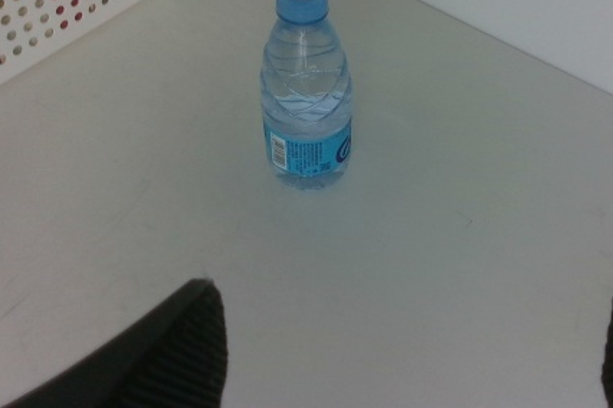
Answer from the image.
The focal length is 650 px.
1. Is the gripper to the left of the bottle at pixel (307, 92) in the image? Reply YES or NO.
NO
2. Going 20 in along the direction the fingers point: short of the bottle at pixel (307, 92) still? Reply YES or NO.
NO
